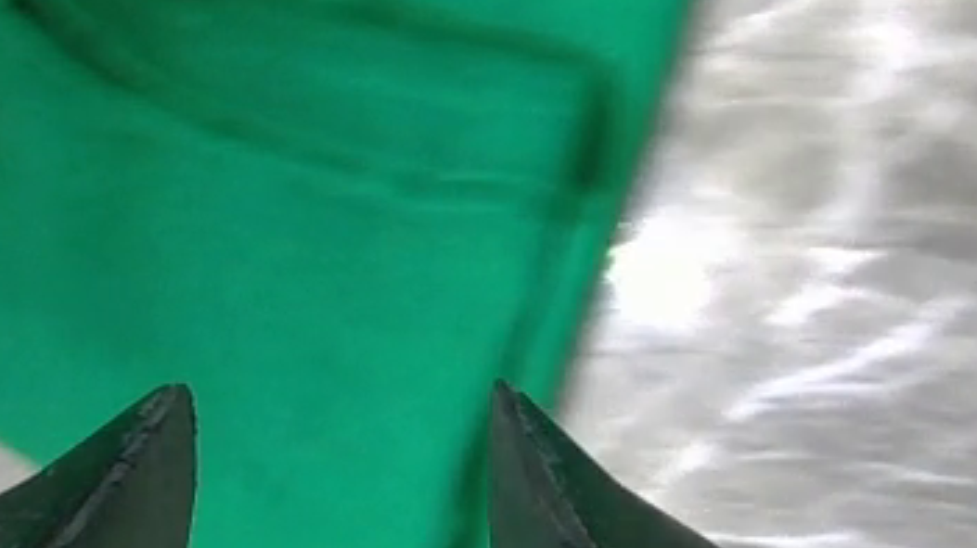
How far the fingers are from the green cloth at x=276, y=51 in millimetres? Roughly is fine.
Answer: 112
